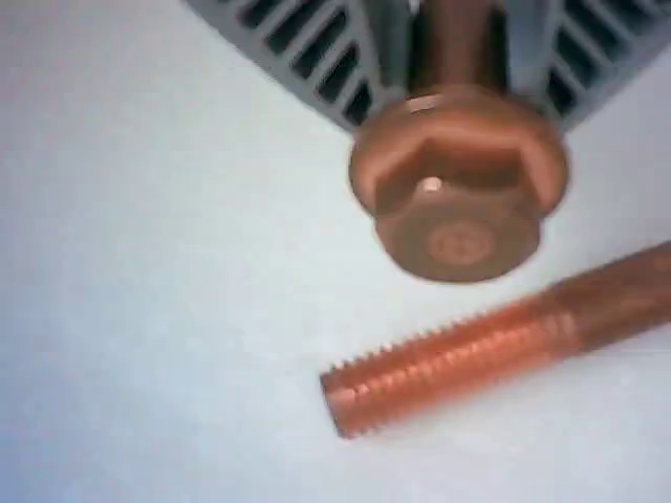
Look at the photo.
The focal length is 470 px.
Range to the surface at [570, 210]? It's roughly 16.7 cm from the lens.
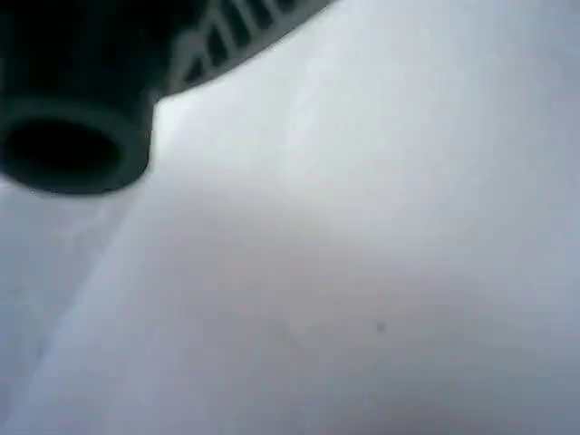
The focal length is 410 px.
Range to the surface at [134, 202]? It's roughly 15.2 cm from the lens.
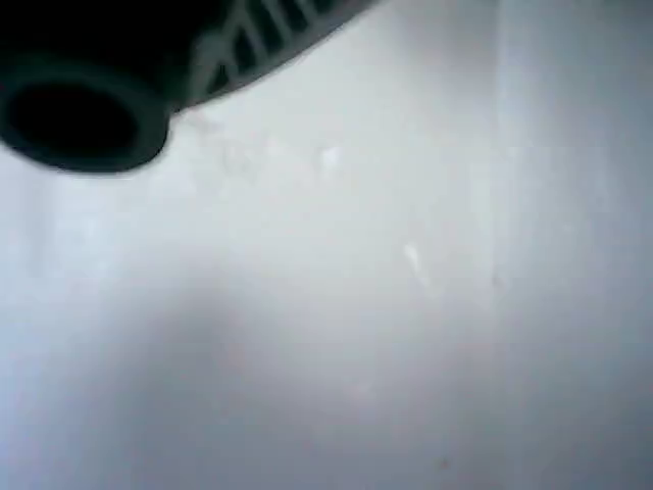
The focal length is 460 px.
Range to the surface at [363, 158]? It's roughly 17.7 cm from the lens.
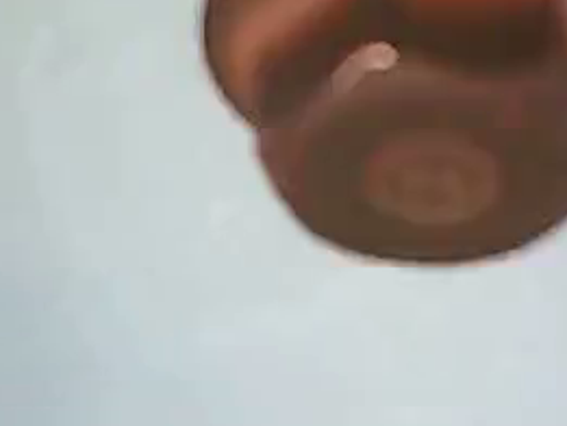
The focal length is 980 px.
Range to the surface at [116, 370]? It's roughly 31.5 cm from the lens.
